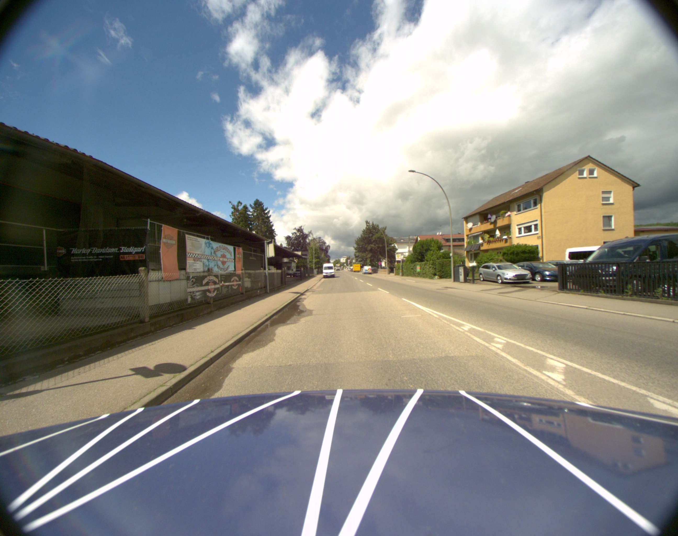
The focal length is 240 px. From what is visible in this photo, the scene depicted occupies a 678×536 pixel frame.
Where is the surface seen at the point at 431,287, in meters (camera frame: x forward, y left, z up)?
(18.38, -7.01, -1.29)

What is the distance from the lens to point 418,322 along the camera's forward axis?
6.96m

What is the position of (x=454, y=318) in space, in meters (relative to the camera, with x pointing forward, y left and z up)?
(7.23, -3.47, -1.46)

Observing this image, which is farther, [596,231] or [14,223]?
[596,231]

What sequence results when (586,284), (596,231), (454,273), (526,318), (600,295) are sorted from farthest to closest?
(596,231)
(454,273)
(586,284)
(600,295)
(526,318)

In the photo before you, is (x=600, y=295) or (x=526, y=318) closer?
(x=526, y=318)

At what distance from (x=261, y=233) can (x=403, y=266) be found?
44.1 metres

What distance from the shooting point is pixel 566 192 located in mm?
25064

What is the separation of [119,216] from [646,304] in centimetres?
2067

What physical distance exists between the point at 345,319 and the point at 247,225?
65401 millimetres

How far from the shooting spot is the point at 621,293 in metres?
8.87

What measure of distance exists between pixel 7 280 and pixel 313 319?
7.68 meters

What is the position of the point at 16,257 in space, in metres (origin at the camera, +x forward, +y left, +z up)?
(7.42, 10.10, 0.41)

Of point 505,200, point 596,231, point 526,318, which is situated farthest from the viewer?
point 505,200

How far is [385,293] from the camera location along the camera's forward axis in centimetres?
1480

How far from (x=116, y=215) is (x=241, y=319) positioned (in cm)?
820

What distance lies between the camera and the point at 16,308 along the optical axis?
729cm

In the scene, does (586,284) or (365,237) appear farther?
(365,237)

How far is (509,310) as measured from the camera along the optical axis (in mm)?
8717

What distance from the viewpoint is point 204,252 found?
32.8 feet

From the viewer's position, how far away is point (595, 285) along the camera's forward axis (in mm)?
9753

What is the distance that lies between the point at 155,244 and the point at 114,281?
1.65 m

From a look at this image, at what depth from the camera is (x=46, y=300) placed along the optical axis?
7.90m
